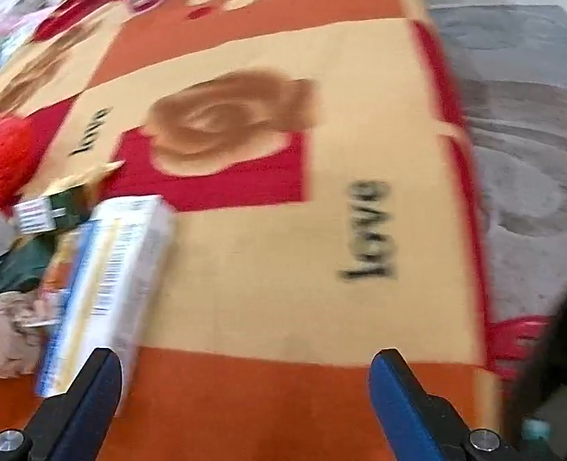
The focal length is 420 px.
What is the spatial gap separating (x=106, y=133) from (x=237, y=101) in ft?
0.400

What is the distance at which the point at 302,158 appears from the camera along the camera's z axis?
241 millimetres

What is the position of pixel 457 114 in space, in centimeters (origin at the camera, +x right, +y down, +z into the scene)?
(11.1, -7.4, 24.3)

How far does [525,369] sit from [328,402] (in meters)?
0.091

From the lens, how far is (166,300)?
211mm

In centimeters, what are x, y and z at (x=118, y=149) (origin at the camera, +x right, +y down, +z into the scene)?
(-12.8, -6.5, 30.4)

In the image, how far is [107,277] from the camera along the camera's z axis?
0.204m

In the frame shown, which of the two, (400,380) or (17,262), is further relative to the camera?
(17,262)

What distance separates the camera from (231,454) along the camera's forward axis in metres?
0.158

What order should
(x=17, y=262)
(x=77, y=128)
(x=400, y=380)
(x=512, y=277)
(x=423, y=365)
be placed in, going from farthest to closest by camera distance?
1. (x=512, y=277)
2. (x=77, y=128)
3. (x=17, y=262)
4. (x=423, y=365)
5. (x=400, y=380)

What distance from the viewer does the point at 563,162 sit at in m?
0.736

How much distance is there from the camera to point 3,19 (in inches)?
41.39

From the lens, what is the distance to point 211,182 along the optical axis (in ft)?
0.823

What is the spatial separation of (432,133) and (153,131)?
7.85 inches

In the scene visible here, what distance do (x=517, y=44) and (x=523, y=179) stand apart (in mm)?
517

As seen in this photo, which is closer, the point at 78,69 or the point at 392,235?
the point at 392,235

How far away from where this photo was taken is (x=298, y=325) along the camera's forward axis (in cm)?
18.4

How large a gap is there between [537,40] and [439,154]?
112.3 cm

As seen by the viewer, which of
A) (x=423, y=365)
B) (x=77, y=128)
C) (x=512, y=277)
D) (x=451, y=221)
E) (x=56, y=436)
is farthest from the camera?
(x=512, y=277)

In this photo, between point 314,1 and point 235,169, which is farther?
point 314,1

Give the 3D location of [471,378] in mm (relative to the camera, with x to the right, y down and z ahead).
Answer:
(78, 59, 151)

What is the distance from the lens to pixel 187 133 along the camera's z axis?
11.34 inches

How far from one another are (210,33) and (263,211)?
238 millimetres
